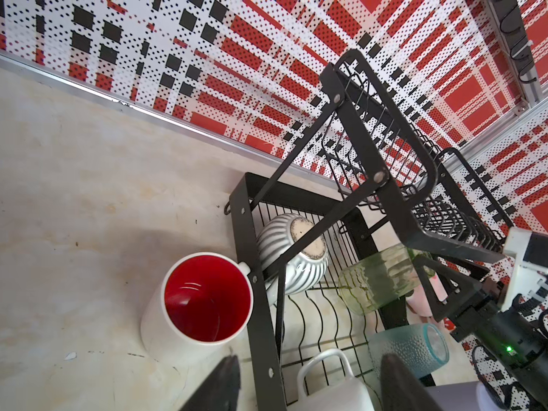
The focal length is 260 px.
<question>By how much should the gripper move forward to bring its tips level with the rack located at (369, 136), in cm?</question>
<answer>Approximately 16.2 centimetres.</answer>
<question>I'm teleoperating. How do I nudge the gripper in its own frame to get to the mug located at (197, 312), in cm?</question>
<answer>The TCP reaches the mug located at (197, 312) after a tool-frame translation of 12.6 centimetres left, 12.6 centimetres down and 15.3 centimetres forward.</answer>
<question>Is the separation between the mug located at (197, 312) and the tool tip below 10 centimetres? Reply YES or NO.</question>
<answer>NO</answer>
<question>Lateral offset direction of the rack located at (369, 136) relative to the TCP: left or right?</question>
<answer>My answer: right.</answer>
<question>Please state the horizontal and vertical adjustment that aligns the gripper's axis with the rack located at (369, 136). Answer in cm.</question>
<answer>The gripper should go 5.1 centimetres right and 5.3 centimetres up.</answer>
